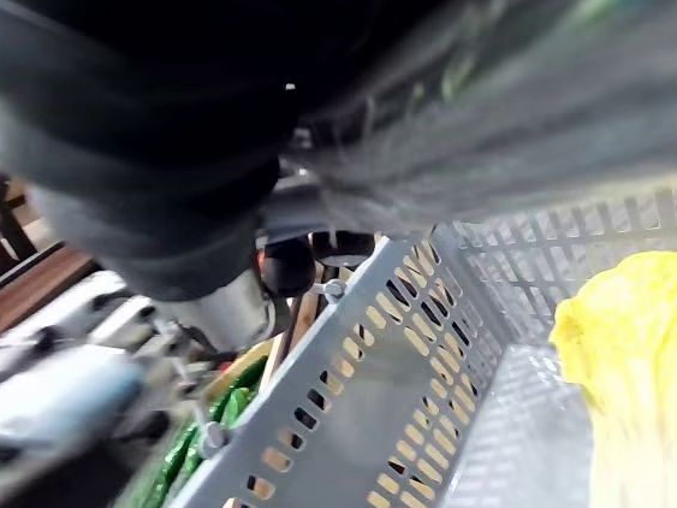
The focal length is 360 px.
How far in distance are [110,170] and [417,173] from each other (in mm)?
64

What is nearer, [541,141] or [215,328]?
[541,141]

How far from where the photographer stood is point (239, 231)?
8.3 cm

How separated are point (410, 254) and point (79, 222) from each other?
0.767 ft

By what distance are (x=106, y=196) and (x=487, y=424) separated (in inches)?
12.67

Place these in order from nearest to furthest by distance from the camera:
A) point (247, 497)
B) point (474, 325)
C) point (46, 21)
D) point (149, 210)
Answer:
1. point (46, 21)
2. point (149, 210)
3. point (247, 497)
4. point (474, 325)

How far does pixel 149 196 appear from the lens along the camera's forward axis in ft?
0.212

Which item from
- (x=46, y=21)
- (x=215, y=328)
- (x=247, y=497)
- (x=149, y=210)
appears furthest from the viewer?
(x=247, y=497)

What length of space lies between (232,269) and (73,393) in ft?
0.358

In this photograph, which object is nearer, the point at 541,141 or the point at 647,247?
the point at 541,141

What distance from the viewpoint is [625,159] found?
0.060 metres

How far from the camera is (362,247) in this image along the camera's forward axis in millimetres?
149

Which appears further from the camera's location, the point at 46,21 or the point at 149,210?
the point at 149,210

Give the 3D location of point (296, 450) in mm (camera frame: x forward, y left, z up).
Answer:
(207, 24, -113)

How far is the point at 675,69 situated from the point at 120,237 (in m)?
0.099

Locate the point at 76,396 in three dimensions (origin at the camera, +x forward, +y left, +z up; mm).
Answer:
(145, 104, -57)

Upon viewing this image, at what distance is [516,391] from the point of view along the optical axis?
0.985ft

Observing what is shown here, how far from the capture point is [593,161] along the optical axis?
2.44 inches

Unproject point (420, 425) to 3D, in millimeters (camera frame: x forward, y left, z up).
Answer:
(271, -62, -130)

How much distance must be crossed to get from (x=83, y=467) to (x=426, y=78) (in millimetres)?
174

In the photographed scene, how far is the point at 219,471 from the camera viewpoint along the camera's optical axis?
0.183 meters

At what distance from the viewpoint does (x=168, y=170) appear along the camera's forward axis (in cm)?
6.1

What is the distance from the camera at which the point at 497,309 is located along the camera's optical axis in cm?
32.6
